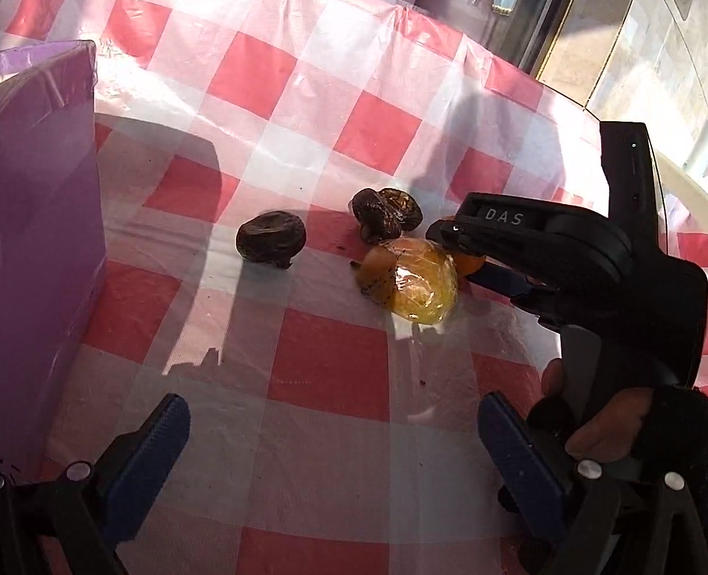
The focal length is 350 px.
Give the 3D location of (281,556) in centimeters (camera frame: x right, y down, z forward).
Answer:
(-2.4, 9.4, 9.5)

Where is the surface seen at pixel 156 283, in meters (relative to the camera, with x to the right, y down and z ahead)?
(-0.102, -0.003, 0.162)

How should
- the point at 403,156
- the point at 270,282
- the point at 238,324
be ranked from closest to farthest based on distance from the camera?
the point at 238,324
the point at 270,282
the point at 403,156

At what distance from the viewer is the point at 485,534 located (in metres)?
0.120

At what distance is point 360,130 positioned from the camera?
0.845 ft

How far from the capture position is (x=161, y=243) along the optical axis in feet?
0.602

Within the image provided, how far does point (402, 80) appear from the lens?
235 millimetres

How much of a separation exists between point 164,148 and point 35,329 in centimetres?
19.2

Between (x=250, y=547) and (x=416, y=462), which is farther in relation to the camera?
(x=416, y=462)

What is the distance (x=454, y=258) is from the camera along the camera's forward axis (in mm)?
229

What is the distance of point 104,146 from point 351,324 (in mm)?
220

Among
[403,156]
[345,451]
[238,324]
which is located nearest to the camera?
[345,451]

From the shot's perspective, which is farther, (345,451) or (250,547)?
(345,451)

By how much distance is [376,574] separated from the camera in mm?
99

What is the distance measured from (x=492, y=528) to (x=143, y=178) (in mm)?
299

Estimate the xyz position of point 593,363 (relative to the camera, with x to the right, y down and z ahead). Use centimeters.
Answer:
(10.0, 3.0, 11.9)

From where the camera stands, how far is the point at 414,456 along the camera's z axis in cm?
14.2

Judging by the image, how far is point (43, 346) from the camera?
0.271 feet

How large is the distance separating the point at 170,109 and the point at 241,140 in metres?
0.064

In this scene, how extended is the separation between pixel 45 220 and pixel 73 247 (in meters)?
0.029

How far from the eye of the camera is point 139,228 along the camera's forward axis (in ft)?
0.610

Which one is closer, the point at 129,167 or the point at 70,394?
the point at 70,394

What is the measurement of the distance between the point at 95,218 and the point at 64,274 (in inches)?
1.41
